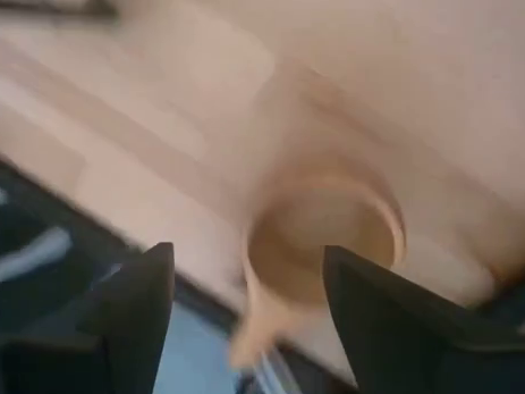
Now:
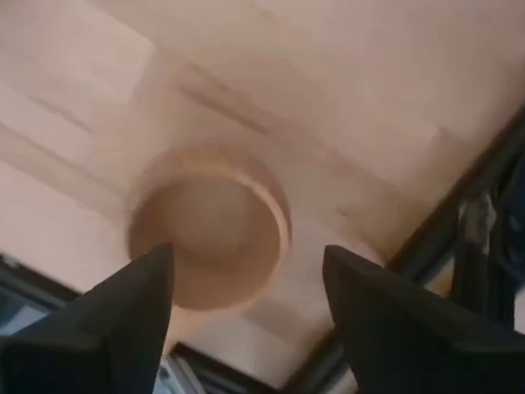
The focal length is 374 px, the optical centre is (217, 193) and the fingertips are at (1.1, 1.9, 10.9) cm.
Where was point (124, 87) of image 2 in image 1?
[245, 95]
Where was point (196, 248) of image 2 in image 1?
[308, 253]
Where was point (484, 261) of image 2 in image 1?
out of view
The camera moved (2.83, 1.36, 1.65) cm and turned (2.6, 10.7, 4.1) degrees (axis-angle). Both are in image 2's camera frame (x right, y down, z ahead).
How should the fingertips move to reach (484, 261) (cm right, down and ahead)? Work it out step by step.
Same point in image 1: out of view, so can't triangulate
Depth ≈ 20.3 cm
Right of the camera = (x - centre x) · depth / focal length = (484 - 217) · 20.3 / 374 = 14.5 cm
Down from the camera = (y - centre y) · depth / focal length = (261 - 193) · 20.3 / 374 = 3.7 cm
Offset = (right, down, depth) - fingertips = (14.5, 3.7, 20.3) - (1.1, 1.9, 10.9) = (13.4, 1.8, 9.4) cm
Between the fingers? no
